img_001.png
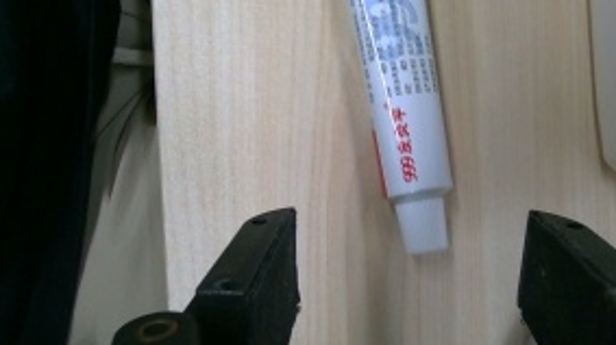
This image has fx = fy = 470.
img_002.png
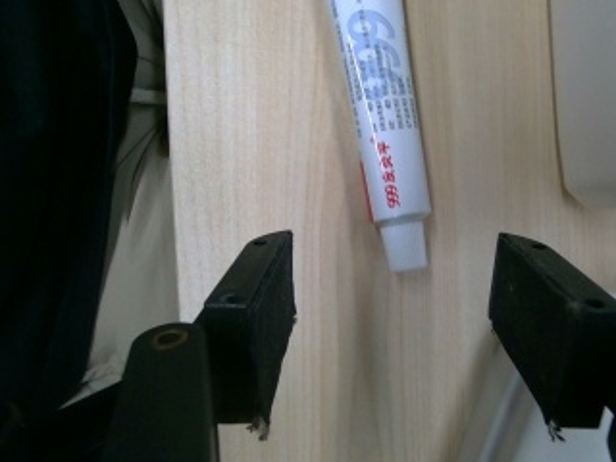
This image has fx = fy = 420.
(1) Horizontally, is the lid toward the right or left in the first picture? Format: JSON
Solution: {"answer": "right"}
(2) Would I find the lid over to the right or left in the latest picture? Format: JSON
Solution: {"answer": "right"}
